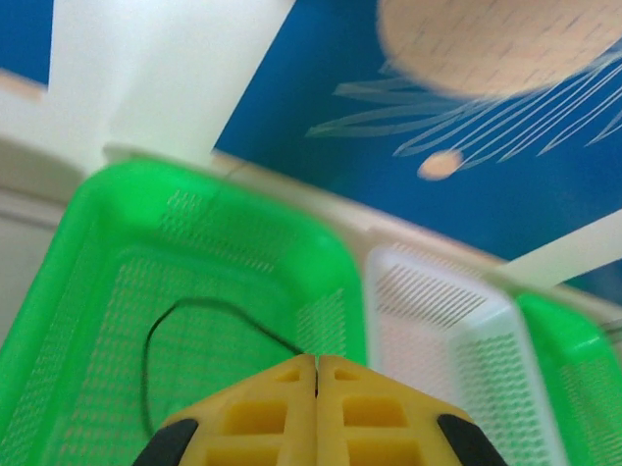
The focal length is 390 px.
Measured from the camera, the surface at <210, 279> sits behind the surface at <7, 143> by 0.086 m.
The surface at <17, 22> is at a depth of 0.239 m.
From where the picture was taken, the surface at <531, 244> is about 0.481 m away.
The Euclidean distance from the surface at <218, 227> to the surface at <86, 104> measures 0.152 m.
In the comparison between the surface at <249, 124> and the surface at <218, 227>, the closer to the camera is the surface at <249, 124>.
